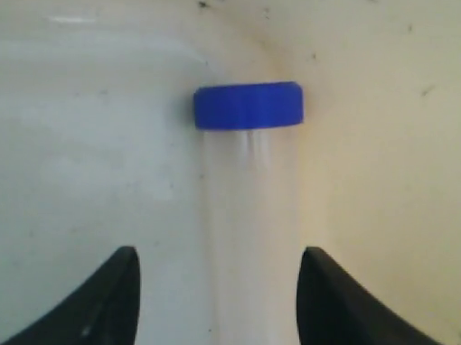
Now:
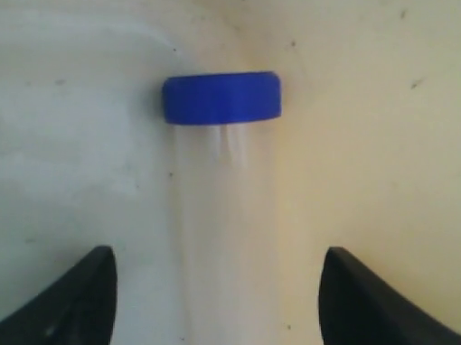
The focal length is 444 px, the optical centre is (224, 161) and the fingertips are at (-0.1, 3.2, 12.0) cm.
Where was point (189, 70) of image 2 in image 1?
[218, 81]
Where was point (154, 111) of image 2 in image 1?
[185, 119]
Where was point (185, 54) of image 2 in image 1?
[215, 67]
